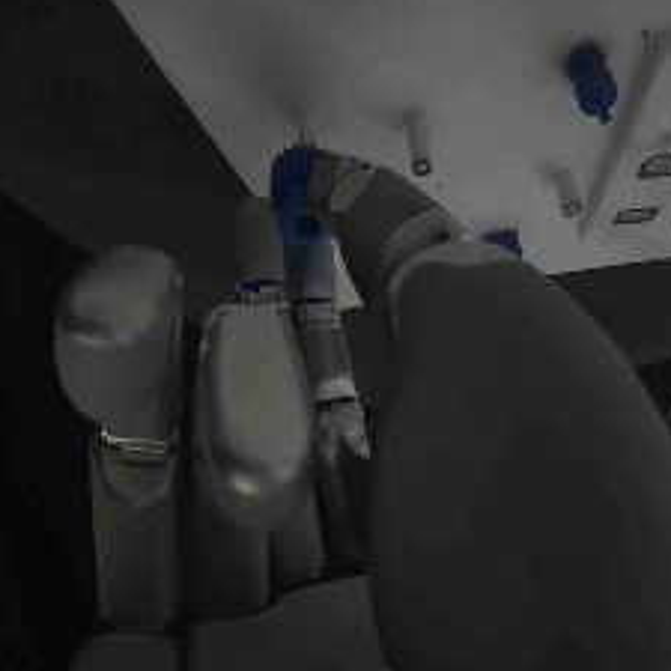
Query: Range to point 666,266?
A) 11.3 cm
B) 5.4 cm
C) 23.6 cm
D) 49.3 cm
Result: C) 23.6 cm
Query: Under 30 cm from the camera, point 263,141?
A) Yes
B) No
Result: A) Yes
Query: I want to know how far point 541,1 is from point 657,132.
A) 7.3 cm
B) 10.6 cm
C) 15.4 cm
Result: A) 7.3 cm
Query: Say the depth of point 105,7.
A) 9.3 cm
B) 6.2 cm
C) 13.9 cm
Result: A) 9.3 cm
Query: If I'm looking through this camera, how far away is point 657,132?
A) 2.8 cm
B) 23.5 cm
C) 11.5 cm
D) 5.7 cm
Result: C) 11.5 cm
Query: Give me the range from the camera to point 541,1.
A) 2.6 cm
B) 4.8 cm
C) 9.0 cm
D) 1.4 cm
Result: C) 9.0 cm
